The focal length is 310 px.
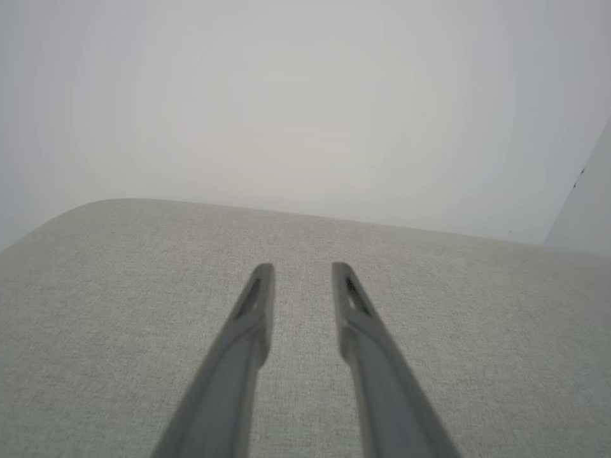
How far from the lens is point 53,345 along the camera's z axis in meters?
0.247

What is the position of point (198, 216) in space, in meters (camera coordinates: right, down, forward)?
(-0.163, -0.020, 0.475)

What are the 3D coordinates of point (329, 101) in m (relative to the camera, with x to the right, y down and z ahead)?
(0.048, -0.254, 0.604)

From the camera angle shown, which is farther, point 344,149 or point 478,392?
point 344,149

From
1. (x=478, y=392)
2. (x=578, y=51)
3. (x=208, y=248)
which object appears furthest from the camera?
(x=578, y=51)

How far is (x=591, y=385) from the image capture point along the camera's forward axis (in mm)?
260

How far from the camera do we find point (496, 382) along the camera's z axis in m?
0.253

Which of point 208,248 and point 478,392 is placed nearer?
point 478,392

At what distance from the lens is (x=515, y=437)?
0.219 metres

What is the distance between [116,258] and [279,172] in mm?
387

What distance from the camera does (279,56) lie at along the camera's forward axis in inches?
22.06

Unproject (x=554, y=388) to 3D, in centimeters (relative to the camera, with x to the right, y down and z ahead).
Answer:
(21.0, 13.5, 25.5)

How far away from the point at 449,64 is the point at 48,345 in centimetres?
71.4

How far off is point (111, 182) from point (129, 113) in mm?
161

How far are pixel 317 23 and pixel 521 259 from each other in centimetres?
51.3

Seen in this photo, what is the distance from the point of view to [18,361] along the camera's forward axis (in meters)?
0.233

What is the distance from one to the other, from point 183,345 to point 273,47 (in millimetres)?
523

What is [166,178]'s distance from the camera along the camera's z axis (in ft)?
2.198

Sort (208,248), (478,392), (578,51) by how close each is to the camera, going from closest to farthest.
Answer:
(478,392)
(208,248)
(578,51)

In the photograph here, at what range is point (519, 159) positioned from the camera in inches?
26.35

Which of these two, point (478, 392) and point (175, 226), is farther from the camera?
point (175, 226)

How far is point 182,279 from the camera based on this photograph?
0.328 metres

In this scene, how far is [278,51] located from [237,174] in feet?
0.840
